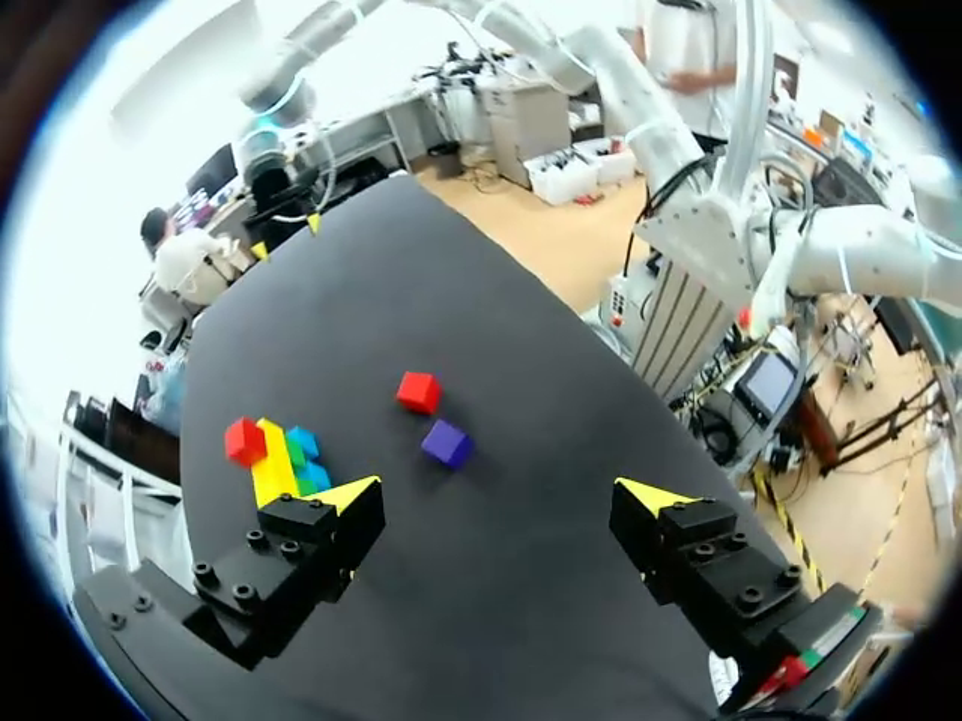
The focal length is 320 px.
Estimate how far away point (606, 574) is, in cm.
21.1
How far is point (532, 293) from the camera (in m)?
0.38
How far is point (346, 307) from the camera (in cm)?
42.6
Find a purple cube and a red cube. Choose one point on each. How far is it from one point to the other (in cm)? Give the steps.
Purple cube: pixel (448, 443), depth ≈ 26.5 cm
Red cube: pixel (418, 394), depth ≈ 29.6 cm
Difference in the image plane ≈ 5.2 cm
Depth difference = 29.6 - 26.5 = 3.1 cm
Total distance = √(difference in the image plane² + depth difference²) = √(5.2² + 3.1²) = 6.1 cm
